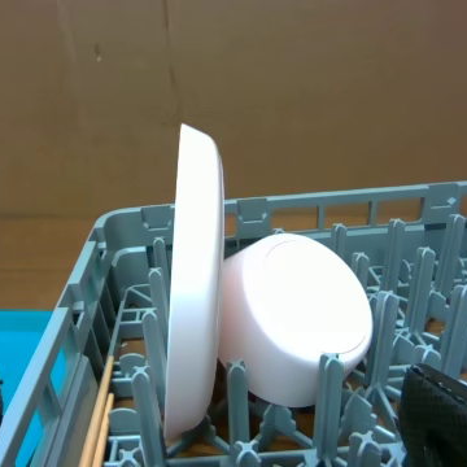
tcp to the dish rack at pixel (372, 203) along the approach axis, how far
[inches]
Estimated 11.9 inches.
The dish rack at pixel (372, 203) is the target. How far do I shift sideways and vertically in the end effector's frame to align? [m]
Go 0.162 metres right and 0.069 metres down.
